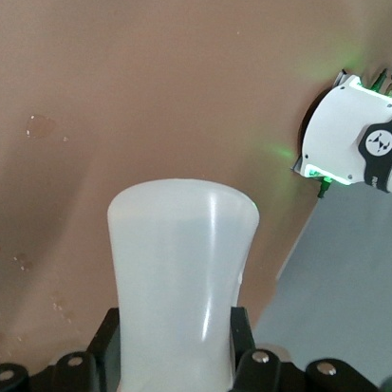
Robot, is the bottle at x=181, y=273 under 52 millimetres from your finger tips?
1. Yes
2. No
1.
